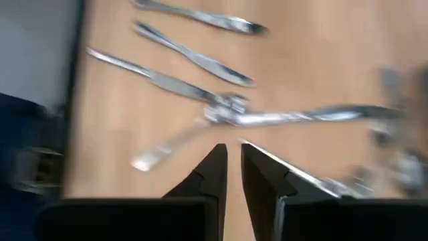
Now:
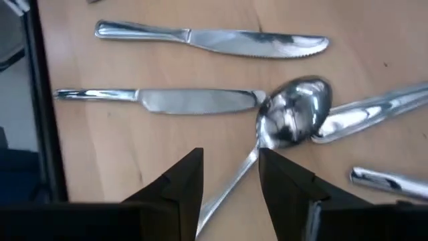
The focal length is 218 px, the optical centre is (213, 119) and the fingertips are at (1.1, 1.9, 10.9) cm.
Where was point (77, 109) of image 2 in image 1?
[101, 67]
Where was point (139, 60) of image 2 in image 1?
[155, 54]
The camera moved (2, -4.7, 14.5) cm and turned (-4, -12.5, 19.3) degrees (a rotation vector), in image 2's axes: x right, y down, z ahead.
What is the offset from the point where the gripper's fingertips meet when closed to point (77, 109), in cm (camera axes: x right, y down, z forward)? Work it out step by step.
Match in image 1: (101, 67)
Lens distortion: small
With the camera's turn undone = (101, 67) rotated by (4, 12.5, -19.3) degrees = (142, 86)
Disparity in x = 142 − 77 = 65 px
Pixels from centre = 142 − 213 = -71 px
Depth = (focal length × move right − pixels from centre × move ahead) ÷ disparity = (218 × 2 − (-71) × 14.5) ÷ 65 = (436 − (-1029.5)) ÷ 65 = 1465.5 ÷ 65 = 22.5 cm
Right of the camera = (x − centre x) × depth ÷ focal length = (77 − 213) × 22.5 ÷ 218 = -14.0 cm
Down from the camera = (y − centre y) × depth ÷ focal length = (109 − 119) × 22.5 ÷ 218 = -1.0 cm
From the fingertips = (right, down, depth) − fingertips = (-14.0, -1.0, 22.5) − (1.1, 1.9, 10.9) = (-15.1, -2.9, 11.6) cm
Between the fingers? no
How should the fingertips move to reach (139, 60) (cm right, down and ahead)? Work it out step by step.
Match in image 1: (155, 54)
Lens distortion: small
With the camera's turn undone = (155, 54) rotated by (4, 12.5, -19.3) degrees = (182, 55)
Disparity in x = 182 − 139 = 43 px
Pixels from centre = 182 − 213 = -31 px
Depth = (focal length × move right − pixels from centre × move ahead) ÷ disparity = (218 × 2 − (-31) × 14.5) ÷ 43 = (436 − (-449.5)) ÷ 43 = 885.5 ÷ 43 = 20.6 cm
Right of the camera = (x − centre x) × depth ÷ focal length = (139 − 213) × 20.6 ÷ 218 = -7.0 cm
Down from the camera = (y − centre y) × depth ÷ focal length = (60 − 119) × 20.6 ÷ 218 = -5.6 cm
From the fingertips = (right, down, depth) − fingertips = (-7.0, -5.6, 20.6) − (1.1, 1.9, 10.9) = (-8.1, -7.5, 9.7) cm
Between the fingers? no
